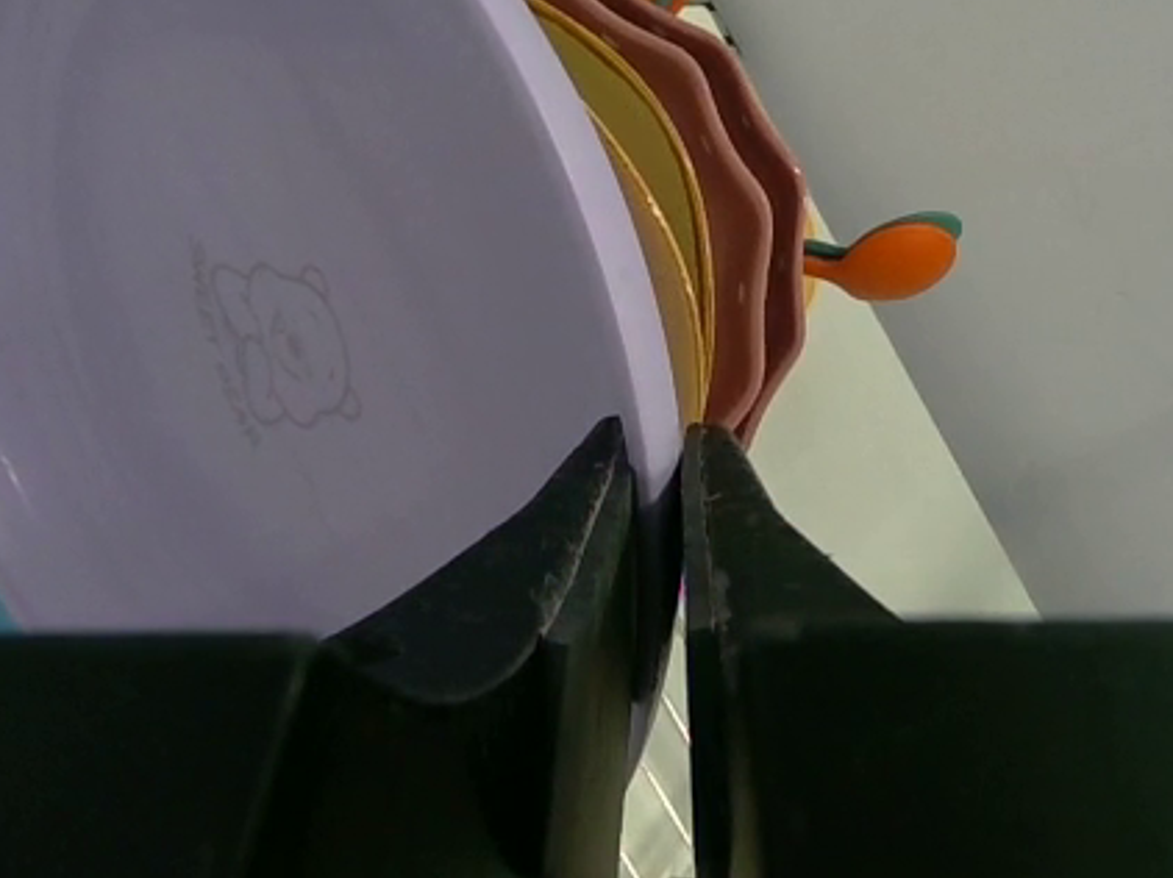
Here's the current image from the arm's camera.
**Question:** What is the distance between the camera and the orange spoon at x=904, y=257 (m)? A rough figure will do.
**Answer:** 0.40m.

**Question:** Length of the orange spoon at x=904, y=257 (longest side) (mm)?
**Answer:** 51mm.

